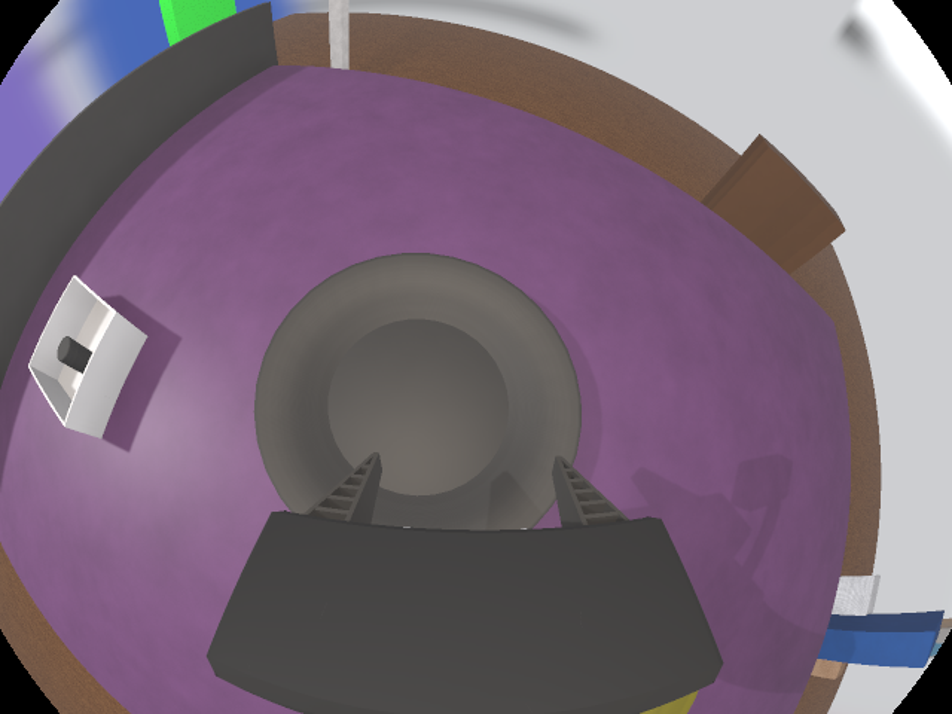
**Question:** Is the robot's tool lined up with the plate located at 420,394, allowing 0.7 in of error? True or false?
**Answer:** false

**Question:** Is the robot's tool lined up with the point at 277,323, allowing 2 in of error? True or false?
**Answer:** false

**Question:** What planar nudge makes the fingers point straight at the tray located at 101,366? Answer in inches.
**Answer:** 11.4 in left, then 1.4 in up

**Question:** how much further forward from the jaw tips to the plate located at 420,394
Answer in inches.
**Answer:** 3.2 in

**Question:** How far should the fingers shift up or down, in the wrist frame, to be in line with the point at 271,500? Answer in inches.
**Answer:** 2.2 in down

**Question:** Estimate the distance from the camera to the tray located at 101,366. Answer in inches.
**Answer:** 5.9 in

